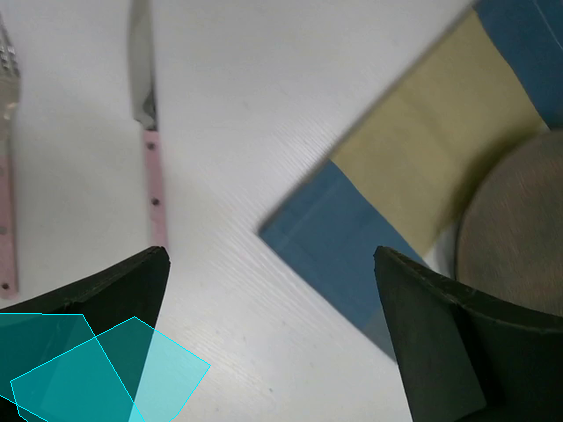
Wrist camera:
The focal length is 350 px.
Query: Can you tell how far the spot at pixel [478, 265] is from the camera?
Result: roughly 36 centimeters
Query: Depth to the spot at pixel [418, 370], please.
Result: roughly 10 centimeters
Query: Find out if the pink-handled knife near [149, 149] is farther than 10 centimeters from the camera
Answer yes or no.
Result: yes
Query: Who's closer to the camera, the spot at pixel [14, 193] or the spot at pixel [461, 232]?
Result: the spot at pixel [14, 193]
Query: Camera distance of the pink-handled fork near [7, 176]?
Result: roughly 26 centimeters
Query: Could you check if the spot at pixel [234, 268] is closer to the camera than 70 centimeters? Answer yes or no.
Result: yes
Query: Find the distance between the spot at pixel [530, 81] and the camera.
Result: roughly 34 centimeters
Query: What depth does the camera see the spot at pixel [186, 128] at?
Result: roughly 29 centimeters
